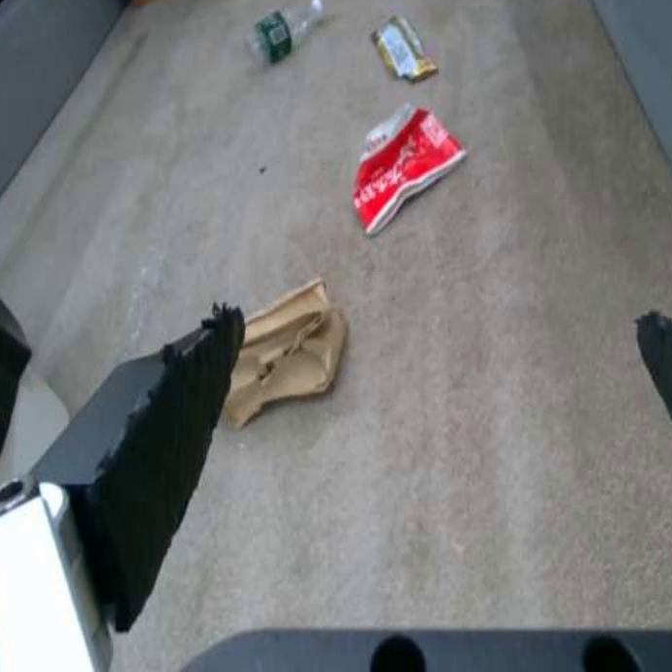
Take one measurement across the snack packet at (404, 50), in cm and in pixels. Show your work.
True size ≈ 7.2 cm
Endpoints: (384, 63), (419, 41)
Size in pixels = √((419 − 384)² + (63 − 41)²) = 41 px
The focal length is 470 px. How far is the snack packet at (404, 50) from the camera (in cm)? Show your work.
Depth = focal length × true size / size in pixels = 470 × 7.2 / 41 = 82.5 cm
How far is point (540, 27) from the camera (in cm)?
78.3
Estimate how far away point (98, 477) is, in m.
0.067
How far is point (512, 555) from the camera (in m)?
0.385
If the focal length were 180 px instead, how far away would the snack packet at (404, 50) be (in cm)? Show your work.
Depth = focal length × true size / size in pixels = 180 × 7.2 / 41 = 31.6 cm
